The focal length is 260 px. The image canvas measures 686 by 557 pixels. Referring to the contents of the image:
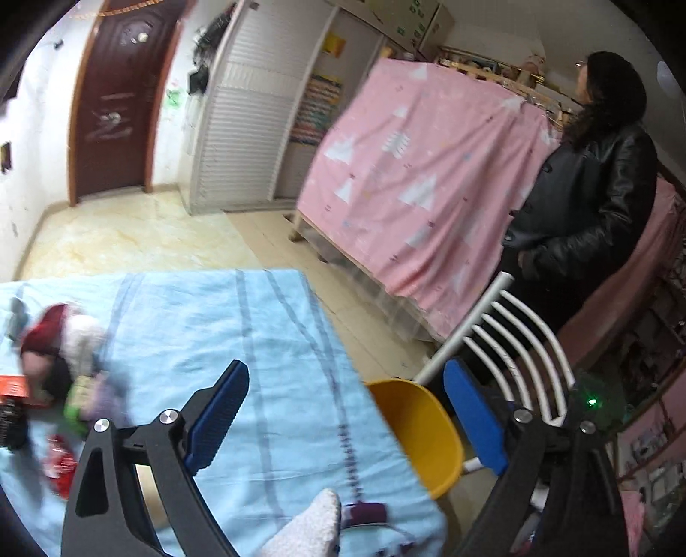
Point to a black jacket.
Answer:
(588, 193)

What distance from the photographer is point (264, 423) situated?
0.735ft

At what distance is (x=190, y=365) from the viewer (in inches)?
9.36

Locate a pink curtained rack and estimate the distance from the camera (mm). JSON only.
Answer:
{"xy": [420, 171], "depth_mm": 1287}

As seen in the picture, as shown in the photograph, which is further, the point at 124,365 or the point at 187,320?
the point at 187,320

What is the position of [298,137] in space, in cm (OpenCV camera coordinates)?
(-41.9, -136.4, 203.8)

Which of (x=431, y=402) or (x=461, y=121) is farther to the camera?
(x=461, y=121)

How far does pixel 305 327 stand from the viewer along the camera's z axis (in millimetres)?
342

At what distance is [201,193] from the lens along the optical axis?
1779 mm

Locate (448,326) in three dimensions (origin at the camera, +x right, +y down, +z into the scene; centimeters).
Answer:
(51.4, 17.8, 123.6)

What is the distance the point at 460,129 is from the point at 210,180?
1804 millimetres

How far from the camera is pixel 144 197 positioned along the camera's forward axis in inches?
70.82

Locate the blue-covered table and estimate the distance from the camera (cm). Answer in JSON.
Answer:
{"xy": [279, 334], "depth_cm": 31.6}

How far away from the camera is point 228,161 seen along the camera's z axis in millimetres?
1749

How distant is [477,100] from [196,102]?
1.96m

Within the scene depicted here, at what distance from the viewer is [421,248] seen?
130.7 centimetres

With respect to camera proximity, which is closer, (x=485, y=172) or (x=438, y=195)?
(x=485, y=172)

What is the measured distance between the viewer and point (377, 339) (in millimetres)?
1511

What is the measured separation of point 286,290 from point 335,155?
4.846 ft

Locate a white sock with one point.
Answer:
[304, 531]

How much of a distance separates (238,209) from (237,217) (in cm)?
13.0
